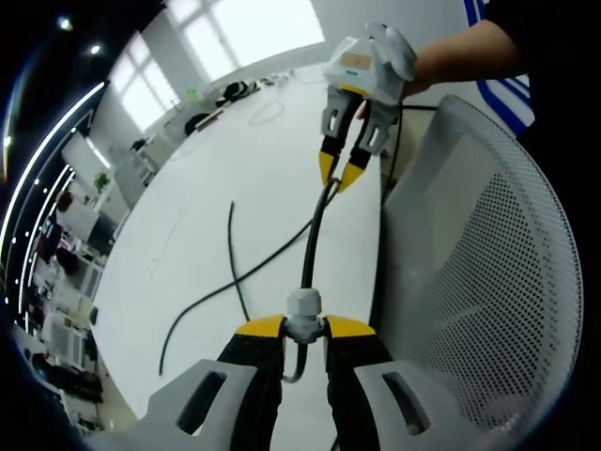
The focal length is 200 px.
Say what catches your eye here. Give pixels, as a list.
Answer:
- cable gland (302, 304)

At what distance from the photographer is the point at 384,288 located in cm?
27.6

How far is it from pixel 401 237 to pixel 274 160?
0.407 m

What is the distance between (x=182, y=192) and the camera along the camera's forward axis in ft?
2.103

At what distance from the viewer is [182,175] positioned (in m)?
0.736

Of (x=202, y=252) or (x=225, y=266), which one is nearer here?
(x=225, y=266)

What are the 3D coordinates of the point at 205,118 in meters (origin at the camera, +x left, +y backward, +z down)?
(0.690, -1.125, -0.756)

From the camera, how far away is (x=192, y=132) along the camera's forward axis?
3.995 feet

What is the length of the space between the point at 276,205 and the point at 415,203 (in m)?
0.288

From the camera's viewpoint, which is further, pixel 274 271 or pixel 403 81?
pixel 274 271

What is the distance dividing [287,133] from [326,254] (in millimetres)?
461

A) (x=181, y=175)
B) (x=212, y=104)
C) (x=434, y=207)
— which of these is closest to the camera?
(x=434, y=207)

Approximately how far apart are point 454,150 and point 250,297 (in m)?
0.372

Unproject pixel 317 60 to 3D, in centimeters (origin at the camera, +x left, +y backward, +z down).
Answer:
(-16.2, -160.7, -181.4)

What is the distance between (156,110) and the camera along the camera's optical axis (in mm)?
2335

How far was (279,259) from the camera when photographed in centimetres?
35.2

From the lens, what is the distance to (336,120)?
0.673 feet

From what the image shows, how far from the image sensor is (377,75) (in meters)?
0.112
